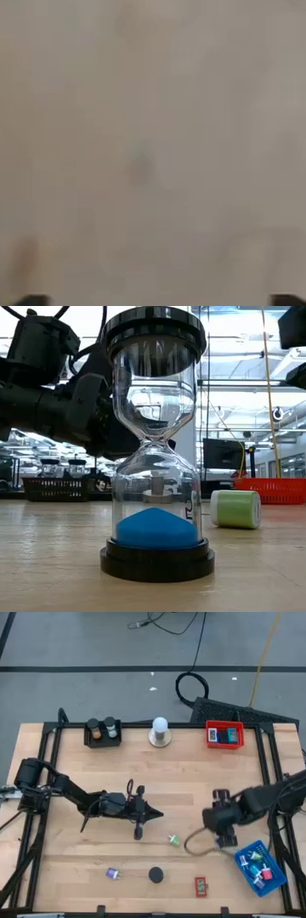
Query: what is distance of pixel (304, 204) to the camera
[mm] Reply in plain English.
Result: From the look of it, pixel (304, 204) is 211 millimetres from the camera.
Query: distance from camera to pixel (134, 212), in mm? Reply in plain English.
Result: The picture puts pixel (134, 212) at a depth of 202 millimetres.
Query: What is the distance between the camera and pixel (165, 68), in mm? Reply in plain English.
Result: Measured from the camera, pixel (165, 68) is 204 millimetres away.
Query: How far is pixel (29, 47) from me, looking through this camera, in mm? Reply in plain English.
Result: The picture puts pixel (29, 47) at a depth of 198 millimetres.
